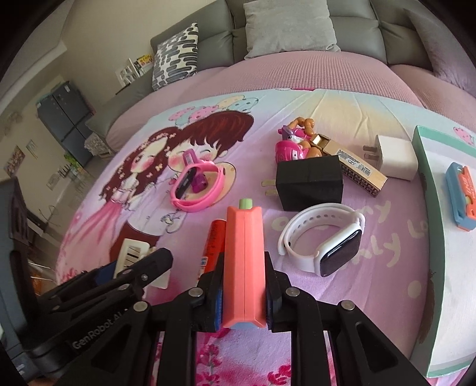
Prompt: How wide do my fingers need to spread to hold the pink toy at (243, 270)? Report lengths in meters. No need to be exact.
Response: ~0.02 m

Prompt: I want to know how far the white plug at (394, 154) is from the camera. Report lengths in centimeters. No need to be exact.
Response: ~12 cm

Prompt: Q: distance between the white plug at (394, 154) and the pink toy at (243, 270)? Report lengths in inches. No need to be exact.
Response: ~7 in

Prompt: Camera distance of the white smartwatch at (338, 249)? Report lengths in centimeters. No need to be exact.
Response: ~10 cm

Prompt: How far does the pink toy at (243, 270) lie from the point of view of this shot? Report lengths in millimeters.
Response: ~86 mm

